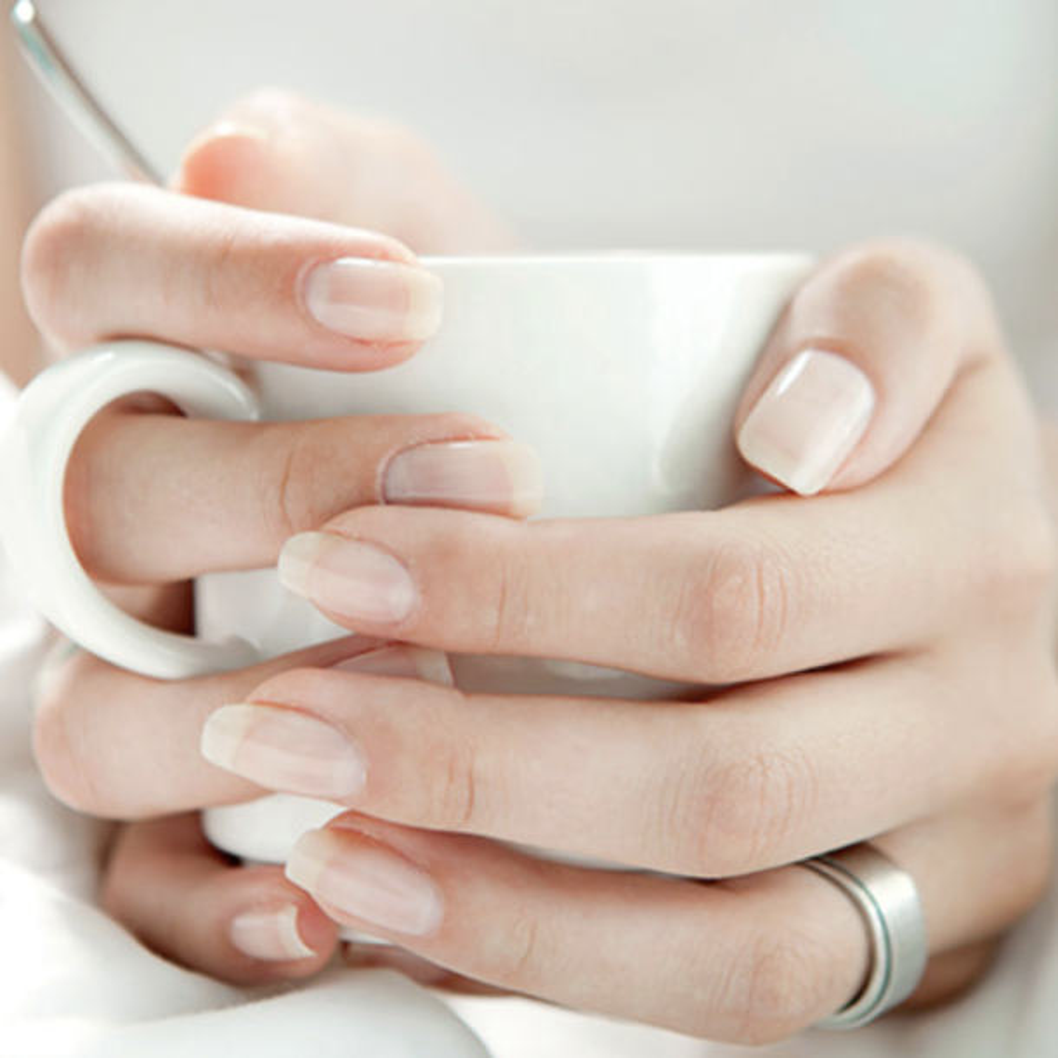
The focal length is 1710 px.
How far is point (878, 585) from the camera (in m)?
0.189
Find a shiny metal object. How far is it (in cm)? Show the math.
Position in the image: (883, 928)
Edge pixels: (868, 845), (888, 1008)
Size in pixels = sqrt((888 - 868)^2 + (1008 - 845)^2) = 164 px
Real size: about 1.9 cm
Depth = focal length * real size / size in pixels = 1710 * 1.9 / 164 = 19.8 cm
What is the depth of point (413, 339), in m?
0.171
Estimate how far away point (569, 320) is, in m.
0.170
